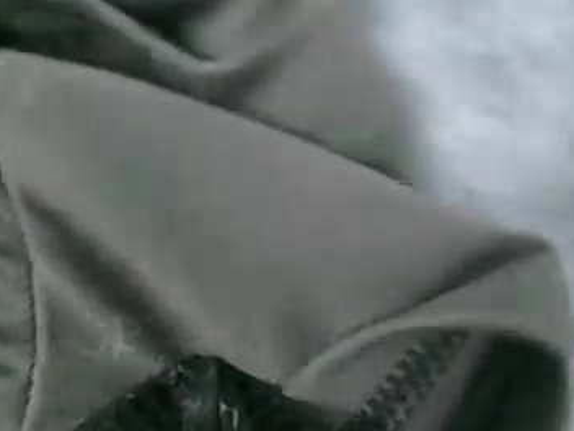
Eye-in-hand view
the spot at pixel (445, 175) depth (from camera) (centimeters) ... 12.4
depth reading for the spot at pixel (144, 257) (centimeters) ... 11.8
estimated 3D distance, the spot at pixel (25, 288) to the spot at pixel (410, 279) (centimeters) ... 6.3
distance camera to the spot at pixel (480, 74) (centimeters) ... 12.3
the spot at pixel (281, 348) z-depth (centimeters) ... 12.4
